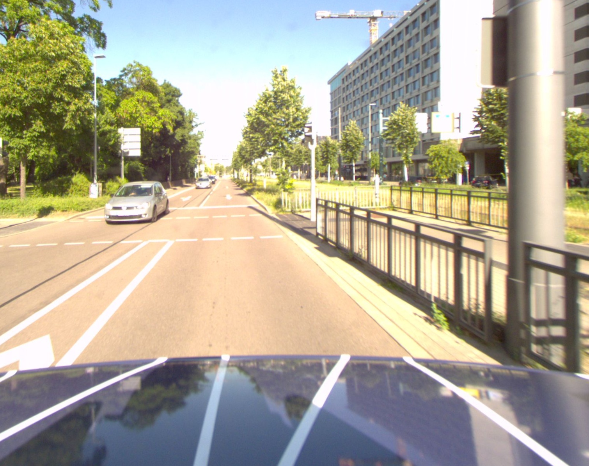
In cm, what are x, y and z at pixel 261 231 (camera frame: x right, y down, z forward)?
(-111, -7, 1090)

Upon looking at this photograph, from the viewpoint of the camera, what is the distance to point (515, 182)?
10.1 feet

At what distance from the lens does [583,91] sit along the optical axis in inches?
1962

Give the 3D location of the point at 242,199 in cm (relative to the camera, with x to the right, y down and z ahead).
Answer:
(-362, -220, 2342)

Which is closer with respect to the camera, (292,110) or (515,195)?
(515,195)

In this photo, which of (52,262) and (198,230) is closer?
(52,262)

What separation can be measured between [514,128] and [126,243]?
27.6 feet

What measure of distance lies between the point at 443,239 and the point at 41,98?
55.7 ft

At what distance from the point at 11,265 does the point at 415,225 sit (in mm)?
10781

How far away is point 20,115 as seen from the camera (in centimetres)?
1326

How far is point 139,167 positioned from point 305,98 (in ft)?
70.5

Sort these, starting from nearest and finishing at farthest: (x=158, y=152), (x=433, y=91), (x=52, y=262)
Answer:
1. (x=52, y=262)
2. (x=158, y=152)
3. (x=433, y=91)

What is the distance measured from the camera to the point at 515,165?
10.1 feet

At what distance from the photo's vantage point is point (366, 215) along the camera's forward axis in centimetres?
1431

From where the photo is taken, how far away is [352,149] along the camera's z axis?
42121 mm

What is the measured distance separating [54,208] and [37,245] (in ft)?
22.8

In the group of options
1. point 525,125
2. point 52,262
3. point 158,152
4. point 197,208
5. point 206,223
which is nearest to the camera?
point 525,125

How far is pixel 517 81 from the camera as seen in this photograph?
3006 millimetres

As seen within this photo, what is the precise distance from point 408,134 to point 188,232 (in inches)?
996

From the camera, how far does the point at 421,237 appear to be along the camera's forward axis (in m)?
9.77

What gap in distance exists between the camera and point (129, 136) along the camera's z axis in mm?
25441

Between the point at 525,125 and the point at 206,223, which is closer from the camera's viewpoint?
the point at 525,125

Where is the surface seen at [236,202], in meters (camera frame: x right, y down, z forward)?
(-3.73, -1.90, 21.71)
